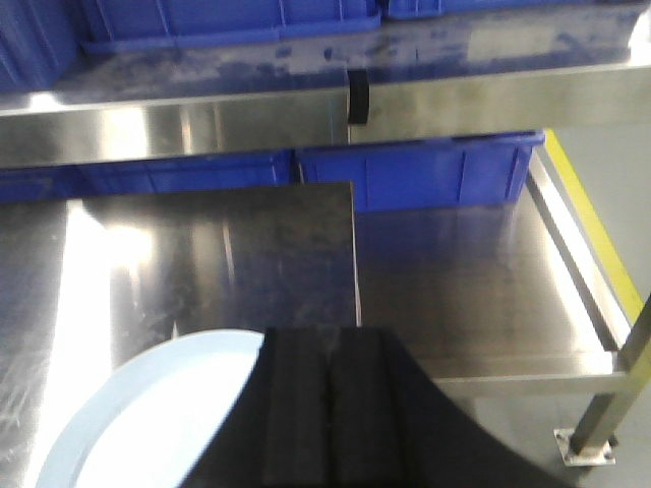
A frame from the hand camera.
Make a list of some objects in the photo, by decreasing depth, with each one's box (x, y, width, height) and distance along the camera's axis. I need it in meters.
- blue plastic crate: [297, 132, 247, 79]; 1.023 m
- metal shelf: [357, 158, 273, 238]; 0.894 m
- blue plastic crate: [0, 0, 77, 92]; 0.501 m
- black clip: [348, 69, 21, 56]; 0.458 m
- metal shelf: [0, 4, 651, 164]; 0.438 m
- metal shelf: [0, 184, 357, 304]; 0.438 m
- white plate: [37, 330, 226, 158]; 0.332 m

